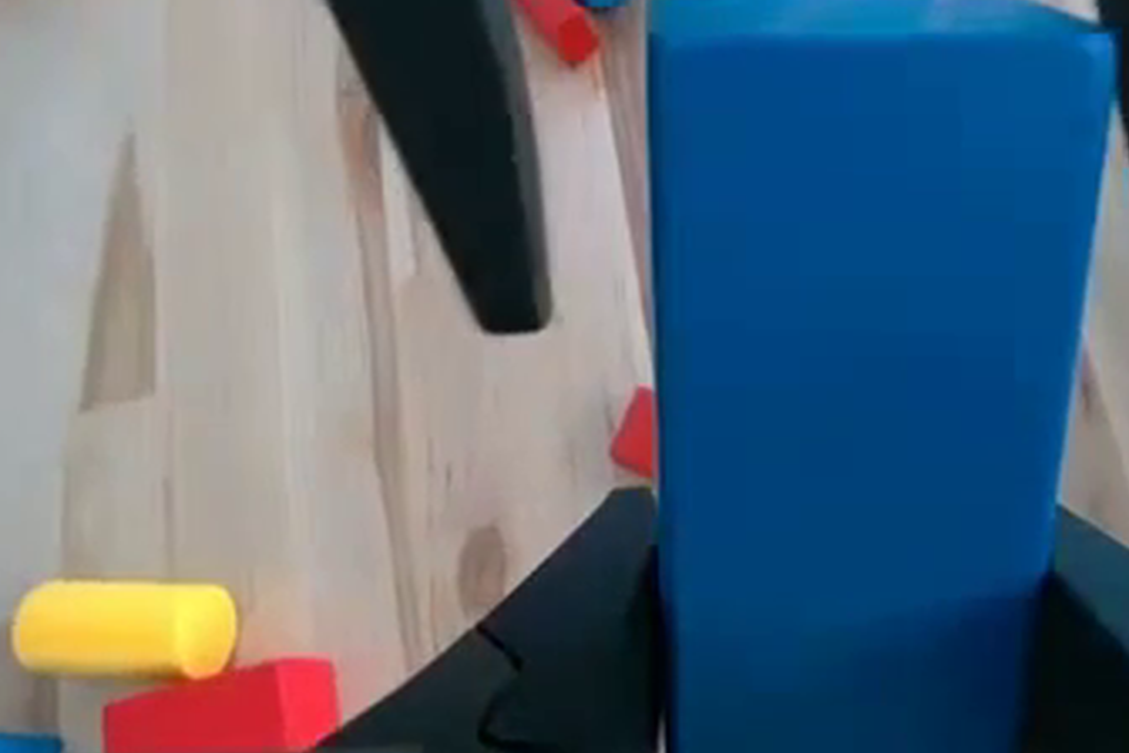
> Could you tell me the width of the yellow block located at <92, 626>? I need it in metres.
0.028 metres
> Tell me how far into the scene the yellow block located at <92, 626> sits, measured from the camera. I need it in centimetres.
33.6 centimetres
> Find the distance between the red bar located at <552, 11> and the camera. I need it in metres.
0.384 metres
